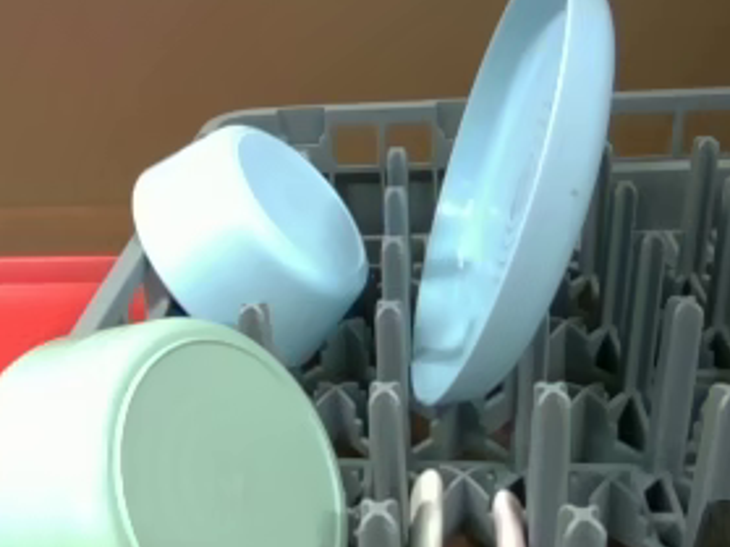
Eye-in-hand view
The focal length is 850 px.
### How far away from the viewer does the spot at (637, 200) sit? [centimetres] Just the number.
49.6

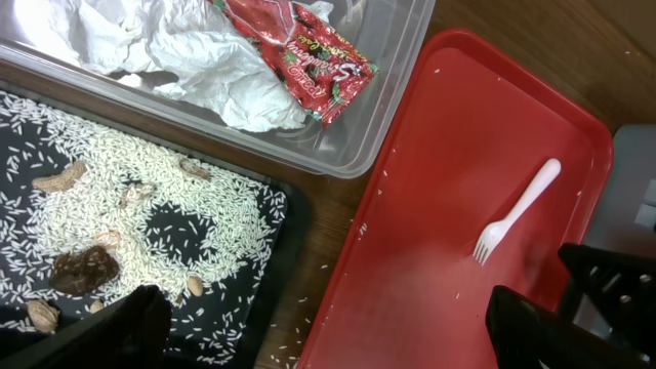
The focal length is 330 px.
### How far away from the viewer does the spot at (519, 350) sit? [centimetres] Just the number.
8.0

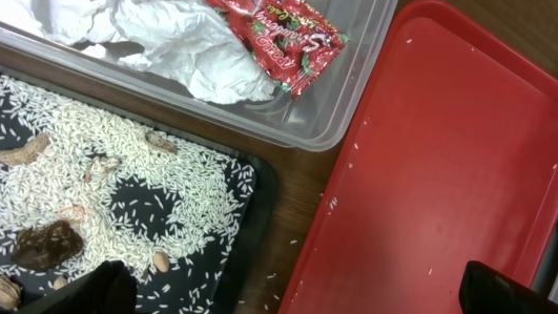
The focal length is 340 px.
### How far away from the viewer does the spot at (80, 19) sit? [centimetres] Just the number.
23.7

